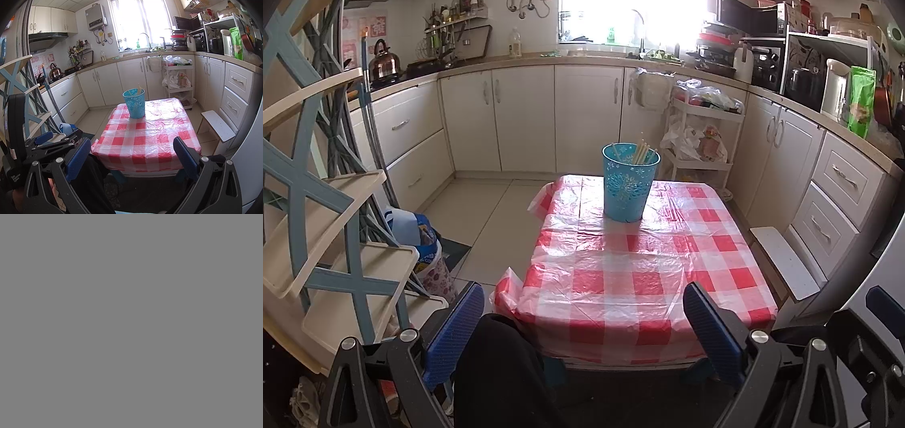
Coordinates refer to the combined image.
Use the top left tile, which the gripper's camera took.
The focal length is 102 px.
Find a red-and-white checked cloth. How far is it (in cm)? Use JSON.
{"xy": [148, 132], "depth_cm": 52.1}
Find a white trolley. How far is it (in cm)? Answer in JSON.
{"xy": [177, 82], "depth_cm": 116.7}
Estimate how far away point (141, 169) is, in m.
0.417
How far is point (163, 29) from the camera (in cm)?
137.6
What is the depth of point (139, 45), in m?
1.597
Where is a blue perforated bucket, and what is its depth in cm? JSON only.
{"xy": [135, 103], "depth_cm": 57.7}
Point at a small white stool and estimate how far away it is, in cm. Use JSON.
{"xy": [217, 125], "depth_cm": 60.3}
